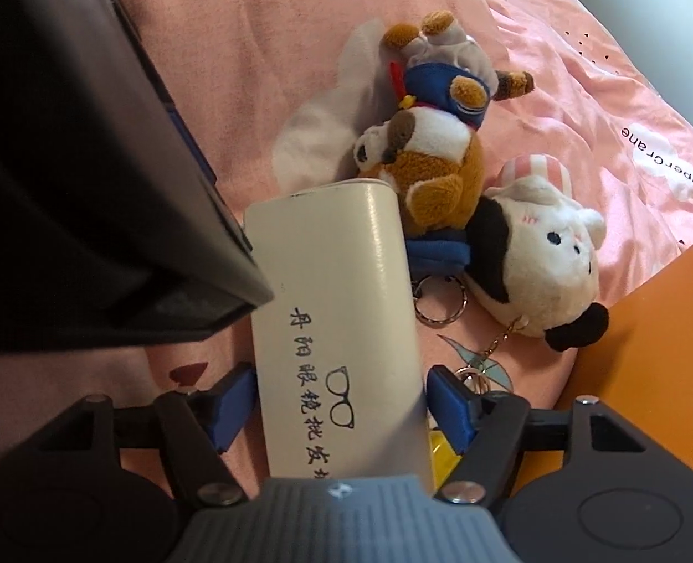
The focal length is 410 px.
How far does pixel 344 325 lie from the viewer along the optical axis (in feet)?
0.366

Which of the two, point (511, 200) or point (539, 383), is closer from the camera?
point (511, 200)

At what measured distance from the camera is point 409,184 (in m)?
0.138

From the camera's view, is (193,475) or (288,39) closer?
(193,475)

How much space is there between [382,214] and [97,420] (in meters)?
0.088

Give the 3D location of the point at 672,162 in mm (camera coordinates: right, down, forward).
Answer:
(494, -179, 467)

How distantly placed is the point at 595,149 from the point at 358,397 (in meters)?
0.340

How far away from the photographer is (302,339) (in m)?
0.113

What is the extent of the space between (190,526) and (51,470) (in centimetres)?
2.9

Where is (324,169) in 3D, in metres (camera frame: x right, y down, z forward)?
(-0.008, -0.043, 0.156)

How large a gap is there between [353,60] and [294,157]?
0.048 m

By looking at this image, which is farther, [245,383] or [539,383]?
[539,383]

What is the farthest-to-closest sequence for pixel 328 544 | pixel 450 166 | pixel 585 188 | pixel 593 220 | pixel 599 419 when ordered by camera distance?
pixel 585 188
pixel 593 220
pixel 450 166
pixel 599 419
pixel 328 544

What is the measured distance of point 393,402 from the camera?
0.109m

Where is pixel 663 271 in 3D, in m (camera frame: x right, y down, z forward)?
(0.219, -0.006, 0.226)

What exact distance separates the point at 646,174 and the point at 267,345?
591 mm

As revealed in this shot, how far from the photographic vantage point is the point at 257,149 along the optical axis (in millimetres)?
132

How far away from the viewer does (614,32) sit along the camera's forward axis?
123.6 cm

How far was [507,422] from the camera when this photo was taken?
0.080 meters

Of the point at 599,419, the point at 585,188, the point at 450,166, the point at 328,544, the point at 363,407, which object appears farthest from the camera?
the point at 585,188

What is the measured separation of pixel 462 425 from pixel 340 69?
0.132 m

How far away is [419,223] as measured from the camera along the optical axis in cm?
14.0

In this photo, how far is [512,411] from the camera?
0.085 metres
